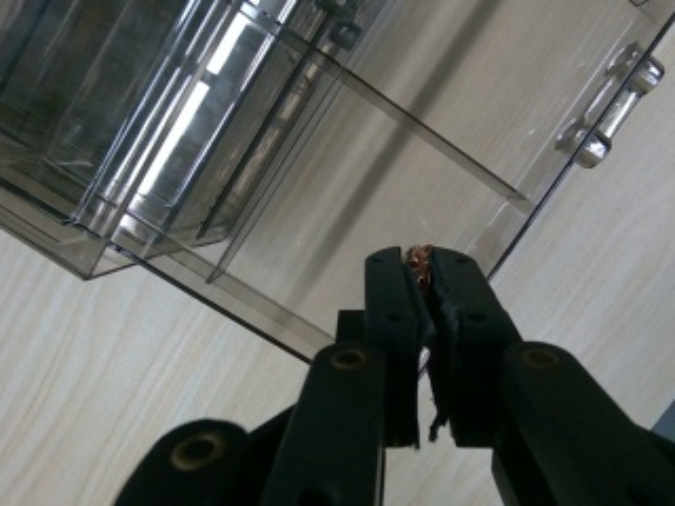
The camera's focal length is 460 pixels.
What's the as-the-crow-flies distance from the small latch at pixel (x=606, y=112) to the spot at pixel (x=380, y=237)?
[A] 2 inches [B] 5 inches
B
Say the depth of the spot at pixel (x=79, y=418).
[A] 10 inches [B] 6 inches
A
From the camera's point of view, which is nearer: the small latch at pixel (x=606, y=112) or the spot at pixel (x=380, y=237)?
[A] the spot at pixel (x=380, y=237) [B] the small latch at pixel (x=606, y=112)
B
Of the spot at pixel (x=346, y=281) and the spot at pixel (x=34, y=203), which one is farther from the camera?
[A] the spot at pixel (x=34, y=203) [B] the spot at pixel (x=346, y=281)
B
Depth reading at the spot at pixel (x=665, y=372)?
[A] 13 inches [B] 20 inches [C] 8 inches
C
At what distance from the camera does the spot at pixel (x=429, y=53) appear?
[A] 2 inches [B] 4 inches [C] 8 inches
C
